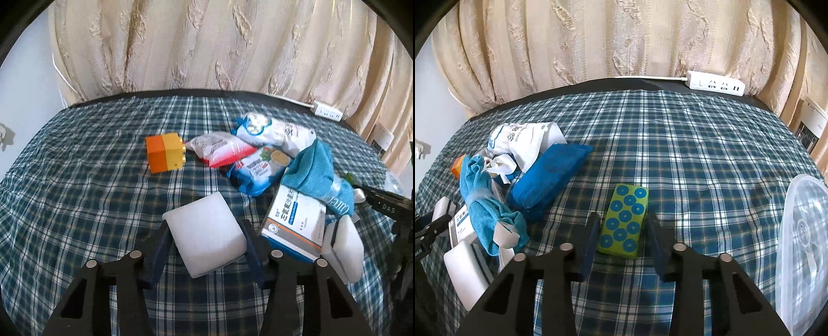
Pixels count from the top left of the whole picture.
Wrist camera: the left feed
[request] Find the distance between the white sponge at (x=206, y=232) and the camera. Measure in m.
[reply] 0.097 metres
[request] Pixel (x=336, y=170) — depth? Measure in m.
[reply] 0.223 metres
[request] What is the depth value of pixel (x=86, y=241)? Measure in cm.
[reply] 11.4 centimetres
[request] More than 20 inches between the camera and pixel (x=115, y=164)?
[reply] no
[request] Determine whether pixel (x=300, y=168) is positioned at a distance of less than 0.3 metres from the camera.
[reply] yes
